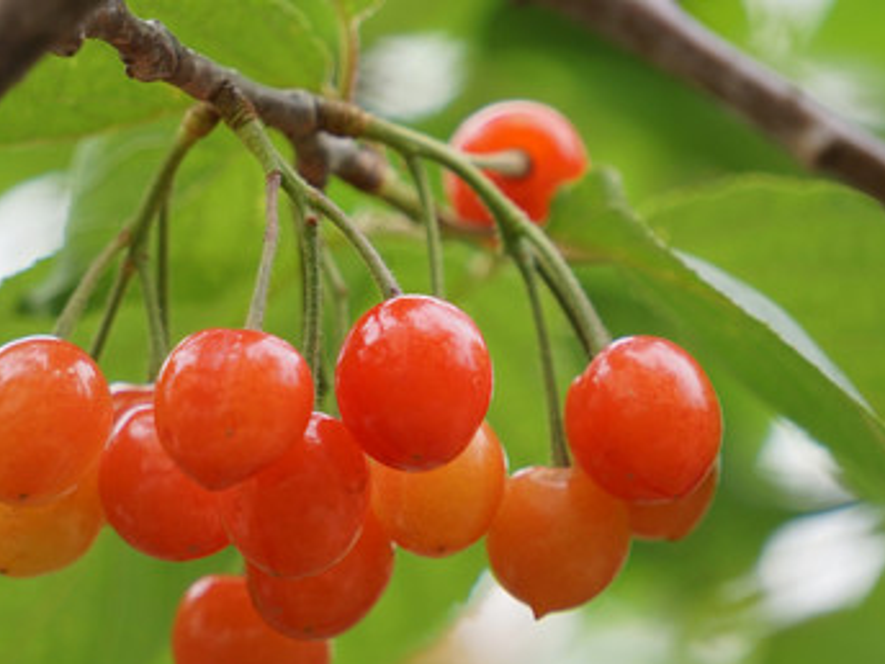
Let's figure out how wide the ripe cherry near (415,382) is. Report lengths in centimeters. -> 1.7
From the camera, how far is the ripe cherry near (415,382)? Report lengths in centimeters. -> 25.4
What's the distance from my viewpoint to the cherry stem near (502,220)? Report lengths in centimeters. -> 29.1
